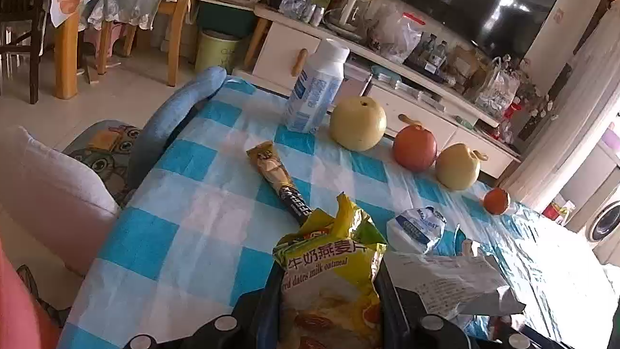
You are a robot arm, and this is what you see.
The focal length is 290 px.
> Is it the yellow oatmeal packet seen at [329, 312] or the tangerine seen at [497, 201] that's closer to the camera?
The yellow oatmeal packet, it seems.
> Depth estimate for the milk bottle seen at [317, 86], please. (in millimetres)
It's about 363 mm away.
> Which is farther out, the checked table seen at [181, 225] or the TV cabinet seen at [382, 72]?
The TV cabinet is further away.
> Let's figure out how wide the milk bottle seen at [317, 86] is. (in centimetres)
I'd estimate 5.6 cm.
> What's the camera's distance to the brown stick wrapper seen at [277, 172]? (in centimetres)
Depth: 30.2 cm.
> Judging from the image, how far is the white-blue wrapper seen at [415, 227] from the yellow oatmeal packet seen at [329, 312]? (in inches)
9.8 in or so.
